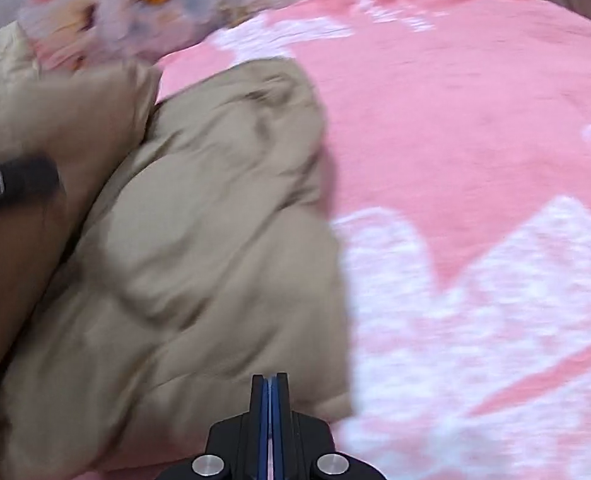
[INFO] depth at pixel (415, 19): 49.4 cm
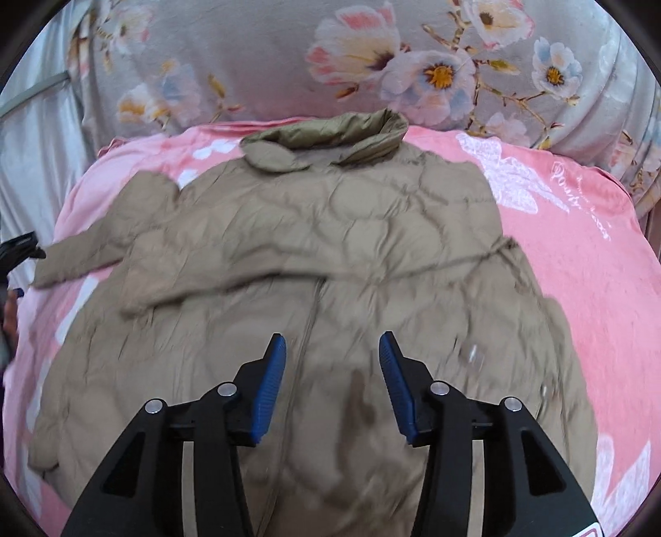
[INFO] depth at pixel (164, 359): 14.6 cm
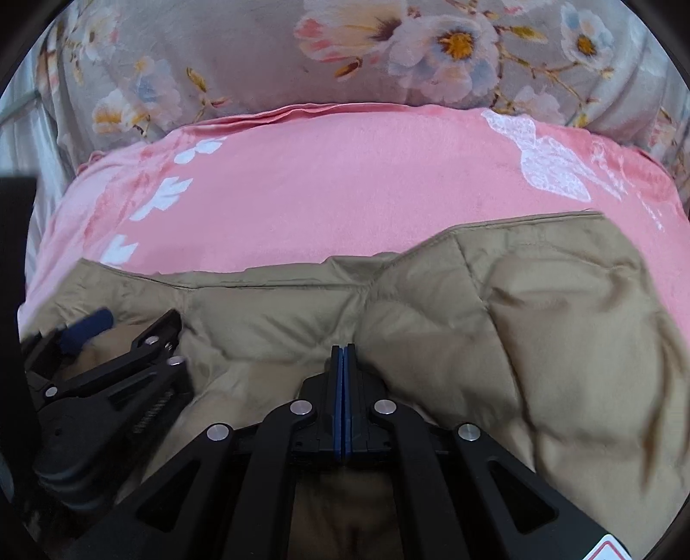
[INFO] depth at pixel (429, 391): 8.4 cm
